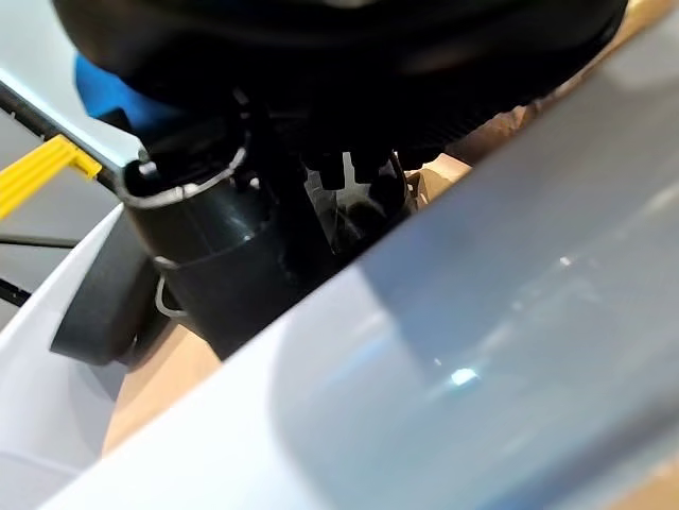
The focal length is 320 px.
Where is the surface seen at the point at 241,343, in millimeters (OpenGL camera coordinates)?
(-20, -16, -67)

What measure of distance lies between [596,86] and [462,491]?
81mm

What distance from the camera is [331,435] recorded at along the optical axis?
0.197 ft

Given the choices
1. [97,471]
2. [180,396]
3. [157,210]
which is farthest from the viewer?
[180,396]

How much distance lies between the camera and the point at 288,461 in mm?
61

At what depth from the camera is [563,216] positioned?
0.062 m

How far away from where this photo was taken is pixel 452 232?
0.063 m

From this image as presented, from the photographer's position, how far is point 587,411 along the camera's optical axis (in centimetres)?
6.1

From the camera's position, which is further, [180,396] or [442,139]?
[180,396]

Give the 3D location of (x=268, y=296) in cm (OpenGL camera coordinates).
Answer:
(-1.3, -0.6, -6.1)

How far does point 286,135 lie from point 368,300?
3.5cm

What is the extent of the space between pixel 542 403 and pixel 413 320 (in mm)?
30

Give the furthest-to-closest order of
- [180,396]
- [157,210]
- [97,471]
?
[180,396]
[97,471]
[157,210]

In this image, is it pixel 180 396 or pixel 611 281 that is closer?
pixel 611 281

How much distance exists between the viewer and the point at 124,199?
5.4cm

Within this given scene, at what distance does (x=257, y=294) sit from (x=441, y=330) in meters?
0.036

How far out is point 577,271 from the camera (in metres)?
0.060

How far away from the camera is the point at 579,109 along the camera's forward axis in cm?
6.2

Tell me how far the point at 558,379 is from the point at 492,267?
0.024 meters

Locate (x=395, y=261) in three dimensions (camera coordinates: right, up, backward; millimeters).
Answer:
(11, 1, -63)

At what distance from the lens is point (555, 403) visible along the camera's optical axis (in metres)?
0.061

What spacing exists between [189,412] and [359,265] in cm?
4.8
